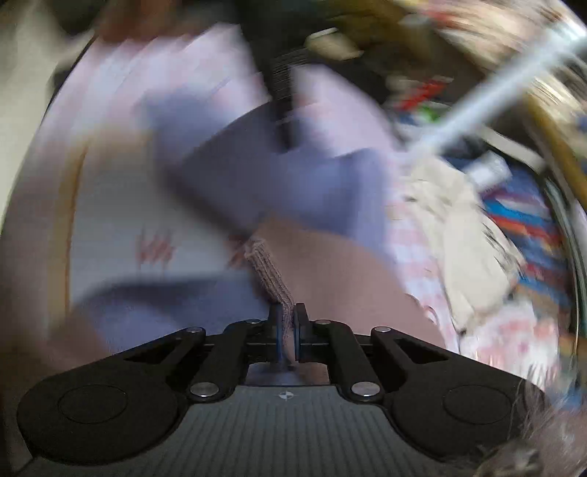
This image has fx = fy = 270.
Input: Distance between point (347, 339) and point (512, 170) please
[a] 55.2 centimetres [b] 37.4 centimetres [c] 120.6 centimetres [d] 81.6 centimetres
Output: a
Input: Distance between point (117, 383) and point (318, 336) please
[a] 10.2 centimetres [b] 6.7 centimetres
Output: b
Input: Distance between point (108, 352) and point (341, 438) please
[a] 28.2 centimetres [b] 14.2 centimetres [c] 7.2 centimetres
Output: b
